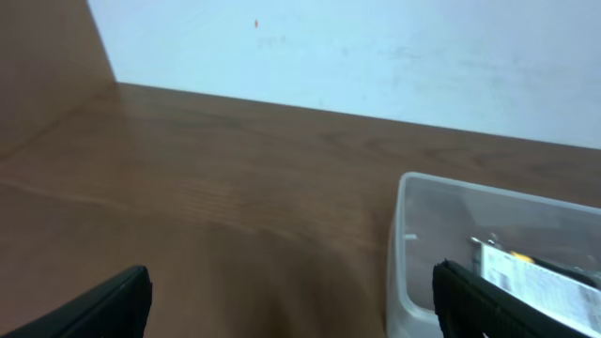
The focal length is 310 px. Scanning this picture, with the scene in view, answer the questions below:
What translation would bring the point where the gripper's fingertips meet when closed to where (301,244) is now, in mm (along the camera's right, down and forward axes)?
(0, 66, 309)

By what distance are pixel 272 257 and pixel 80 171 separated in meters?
0.35

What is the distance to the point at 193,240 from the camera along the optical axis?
15.70 inches

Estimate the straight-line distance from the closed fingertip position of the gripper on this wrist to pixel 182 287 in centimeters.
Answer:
30.7

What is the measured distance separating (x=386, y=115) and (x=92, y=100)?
623 millimetres

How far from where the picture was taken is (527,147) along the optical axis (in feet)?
1.98

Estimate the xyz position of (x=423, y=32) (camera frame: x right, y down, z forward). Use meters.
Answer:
(0.213, -0.242, 0.535)

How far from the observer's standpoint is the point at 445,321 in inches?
3.46

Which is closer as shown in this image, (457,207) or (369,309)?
(369,309)

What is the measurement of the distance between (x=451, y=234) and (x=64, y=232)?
52.4cm

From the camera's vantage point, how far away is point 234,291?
0.35 meters

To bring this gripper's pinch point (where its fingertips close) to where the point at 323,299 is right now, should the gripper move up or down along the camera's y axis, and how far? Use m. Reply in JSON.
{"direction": "down", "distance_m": 0.116}

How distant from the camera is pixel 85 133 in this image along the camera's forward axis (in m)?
0.55

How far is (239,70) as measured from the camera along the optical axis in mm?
642

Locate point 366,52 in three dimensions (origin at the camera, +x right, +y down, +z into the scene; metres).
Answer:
(0.121, -0.221, 0.573)

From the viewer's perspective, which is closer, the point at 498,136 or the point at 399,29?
the point at 399,29

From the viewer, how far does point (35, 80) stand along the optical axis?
0.54 meters

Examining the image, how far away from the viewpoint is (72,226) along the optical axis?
40.1 centimetres

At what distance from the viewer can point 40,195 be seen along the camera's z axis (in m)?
0.44

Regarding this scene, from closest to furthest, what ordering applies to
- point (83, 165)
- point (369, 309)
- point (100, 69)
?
point (369, 309) < point (83, 165) < point (100, 69)

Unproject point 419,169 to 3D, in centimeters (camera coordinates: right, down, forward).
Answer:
(20.5, 0.0, 53.6)

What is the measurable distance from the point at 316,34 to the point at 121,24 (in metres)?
0.41

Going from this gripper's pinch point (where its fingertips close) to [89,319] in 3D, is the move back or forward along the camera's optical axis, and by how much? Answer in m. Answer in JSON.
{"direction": "back", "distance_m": 0.030}

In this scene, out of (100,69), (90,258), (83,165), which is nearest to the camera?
(90,258)

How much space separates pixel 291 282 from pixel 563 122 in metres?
0.62

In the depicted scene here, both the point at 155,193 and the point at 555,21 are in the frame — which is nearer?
the point at 155,193

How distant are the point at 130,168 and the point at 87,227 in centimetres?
11.9
